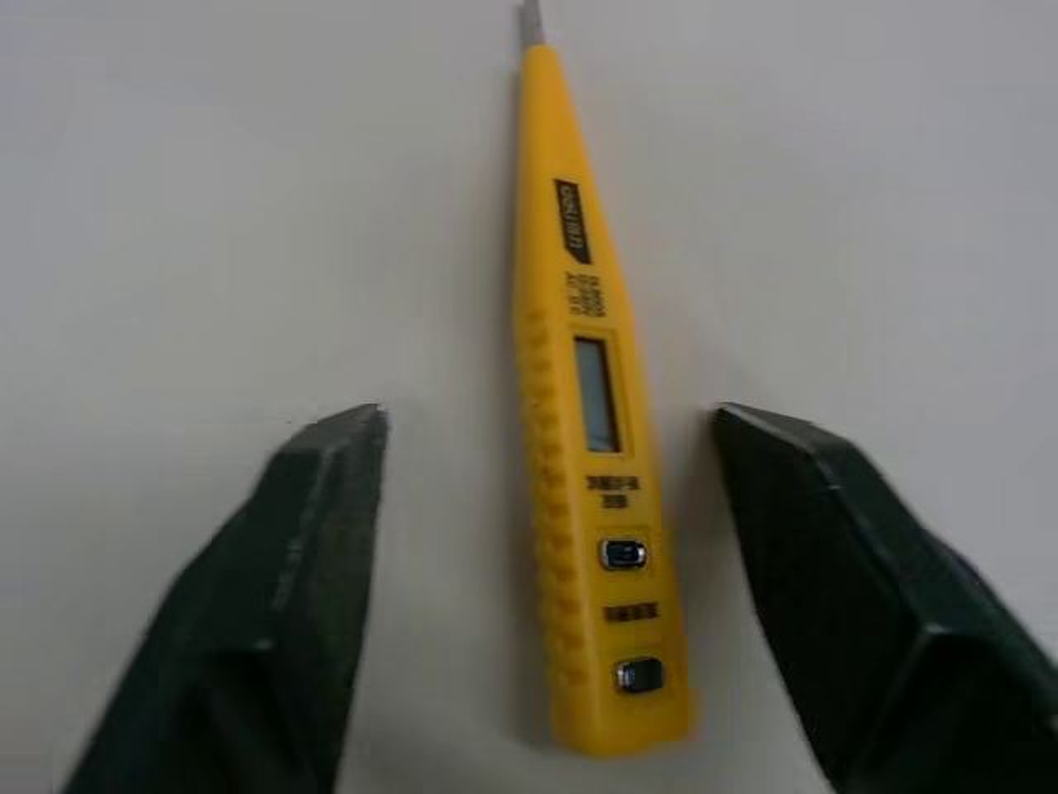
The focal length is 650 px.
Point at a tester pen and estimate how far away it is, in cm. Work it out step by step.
Location: (572, 495)
Opposite edges: (520, 383), (640, 371)
Size in the image = √((640 − 520)² + (383 − 371)²) = 121 px
Physical size ≈ 1.7 cm
Depth = focal length × physical size / size in the image = 650 × 1.7 / 121 = 9.1 cm
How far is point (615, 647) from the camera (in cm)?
7.8
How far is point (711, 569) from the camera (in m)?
0.089
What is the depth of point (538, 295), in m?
0.093
